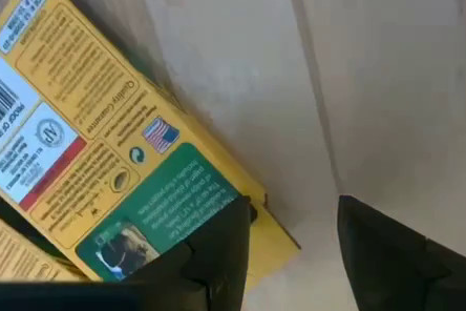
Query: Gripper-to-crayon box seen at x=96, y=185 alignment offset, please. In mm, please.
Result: 63 to the left; 9 up
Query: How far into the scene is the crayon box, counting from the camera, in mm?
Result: 106
